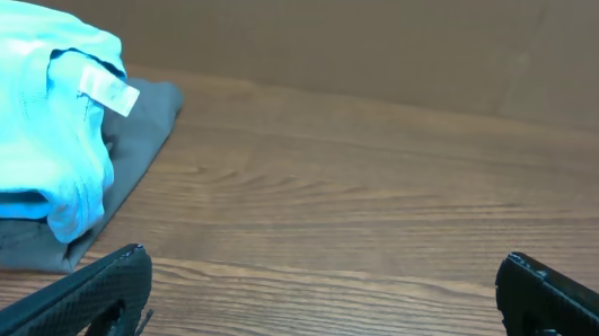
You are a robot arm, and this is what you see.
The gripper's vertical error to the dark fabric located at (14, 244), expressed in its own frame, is 10cm down.
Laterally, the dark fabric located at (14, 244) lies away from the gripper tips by 21cm to the left.
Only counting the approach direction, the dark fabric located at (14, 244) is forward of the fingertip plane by 12cm.
